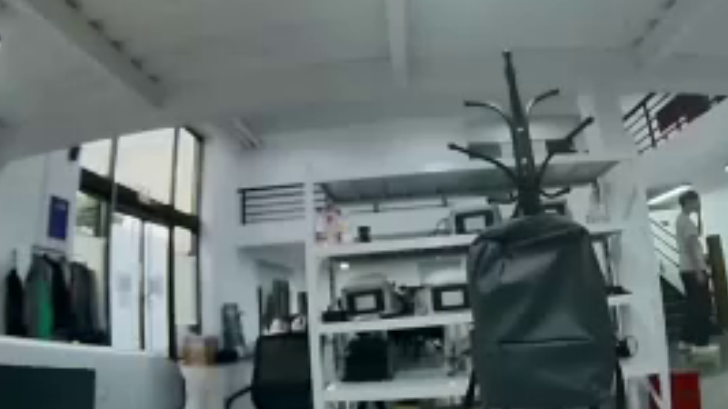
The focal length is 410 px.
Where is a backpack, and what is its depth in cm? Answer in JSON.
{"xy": [541, 304], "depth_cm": 81.5}
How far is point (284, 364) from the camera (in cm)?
240.3
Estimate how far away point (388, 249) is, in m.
2.170
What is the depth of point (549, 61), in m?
2.828
